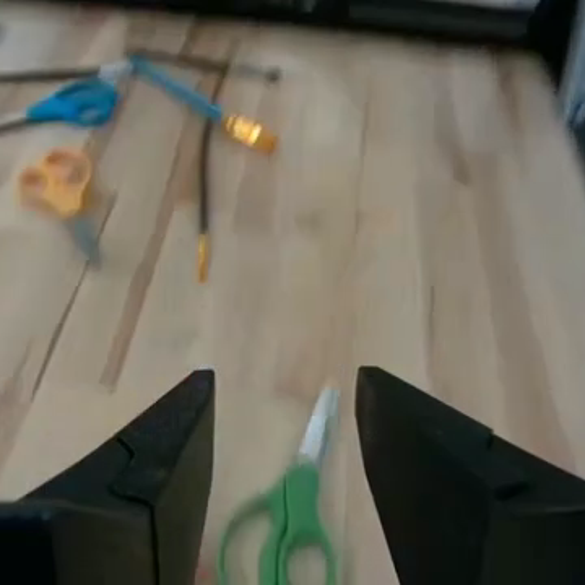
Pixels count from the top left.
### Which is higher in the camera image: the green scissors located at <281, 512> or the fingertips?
the fingertips

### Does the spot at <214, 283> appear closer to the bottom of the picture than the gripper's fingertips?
no

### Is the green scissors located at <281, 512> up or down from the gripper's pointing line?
down

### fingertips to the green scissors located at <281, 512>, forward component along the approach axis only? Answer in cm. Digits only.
10.9

